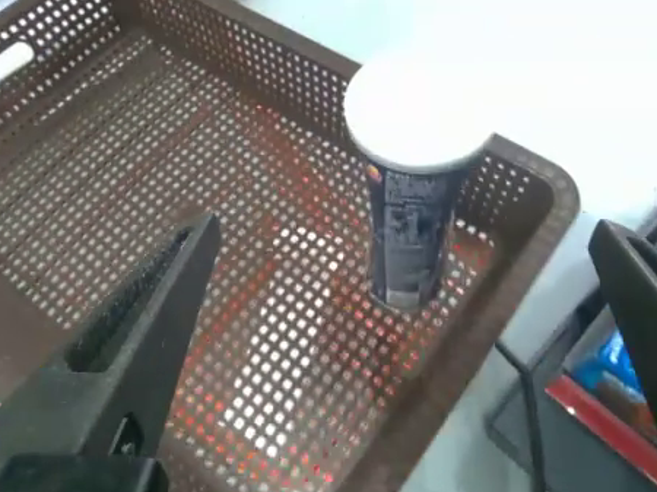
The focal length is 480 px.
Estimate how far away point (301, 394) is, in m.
0.359
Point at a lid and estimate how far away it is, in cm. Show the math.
Pixel: (419, 129)
Opposite edges: (349, 128), (478, 96)
Size in pixels = sqrt((478 - 349)^2 + (128 - 96)^2) = 133 px
True size: about 5.9 cm
Distance = focal length * true size / size in pixels = 480 * 5.9 / 133 = 21.3 cm
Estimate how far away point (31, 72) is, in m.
0.471
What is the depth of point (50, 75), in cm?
48.2
